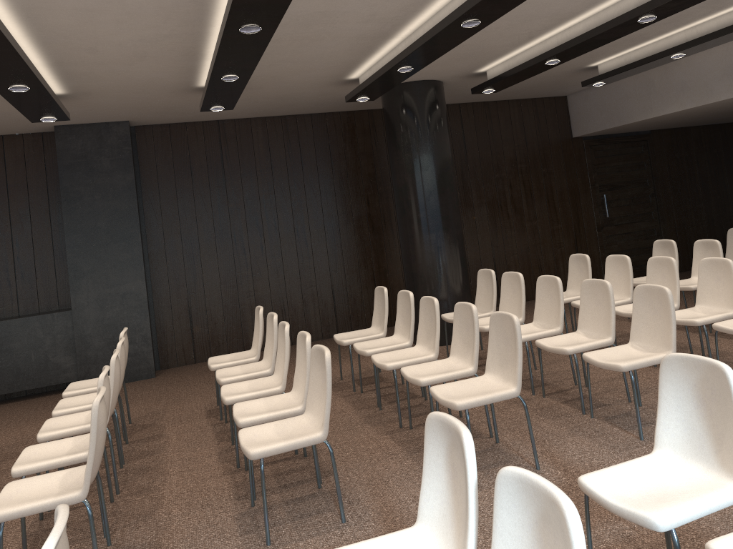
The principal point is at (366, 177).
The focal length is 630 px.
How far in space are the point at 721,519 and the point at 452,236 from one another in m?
4.64

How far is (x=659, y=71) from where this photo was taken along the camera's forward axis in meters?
8.35

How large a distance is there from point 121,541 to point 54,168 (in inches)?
214

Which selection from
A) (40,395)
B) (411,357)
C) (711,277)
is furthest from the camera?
(40,395)

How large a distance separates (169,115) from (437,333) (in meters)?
4.55

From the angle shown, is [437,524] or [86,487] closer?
[437,524]

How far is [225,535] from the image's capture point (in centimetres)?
342

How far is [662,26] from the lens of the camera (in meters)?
6.34

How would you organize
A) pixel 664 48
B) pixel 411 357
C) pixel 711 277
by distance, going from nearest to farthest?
pixel 411 357 → pixel 711 277 → pixel 664 48

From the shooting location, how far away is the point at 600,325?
494 cm

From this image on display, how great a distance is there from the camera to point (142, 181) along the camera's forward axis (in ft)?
26.6

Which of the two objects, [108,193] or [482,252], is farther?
[482,252]

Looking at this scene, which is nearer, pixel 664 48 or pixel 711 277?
pixel 711 277

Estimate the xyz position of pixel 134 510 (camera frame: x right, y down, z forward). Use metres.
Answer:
(-1.43, 2.06, 3.88)

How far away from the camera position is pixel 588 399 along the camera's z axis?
4873mm

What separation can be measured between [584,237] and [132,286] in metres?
6.82

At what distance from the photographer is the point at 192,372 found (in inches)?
299

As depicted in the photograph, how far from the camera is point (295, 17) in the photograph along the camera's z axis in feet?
15.3

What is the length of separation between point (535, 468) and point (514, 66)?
4.34 meters

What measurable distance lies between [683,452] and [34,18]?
4.32 meters

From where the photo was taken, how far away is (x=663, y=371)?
2693 millimetres

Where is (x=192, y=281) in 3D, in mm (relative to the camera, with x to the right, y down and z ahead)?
(-2265, 1353, 8187)

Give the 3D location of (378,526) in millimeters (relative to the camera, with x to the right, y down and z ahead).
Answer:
(62, 1841, 3307)
